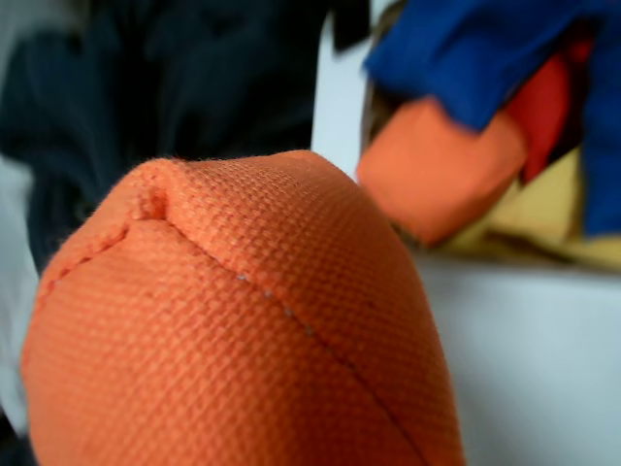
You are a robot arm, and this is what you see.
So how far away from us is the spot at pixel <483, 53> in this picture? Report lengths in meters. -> 0.147 m
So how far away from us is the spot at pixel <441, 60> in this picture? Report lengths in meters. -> 0.154 m
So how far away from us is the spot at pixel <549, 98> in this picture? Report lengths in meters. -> 0.154 m
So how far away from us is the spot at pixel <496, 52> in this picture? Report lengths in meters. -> 0.147 m
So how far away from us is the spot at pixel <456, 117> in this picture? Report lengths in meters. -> 0.155 m
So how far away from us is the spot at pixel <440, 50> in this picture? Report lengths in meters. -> 0.151 m
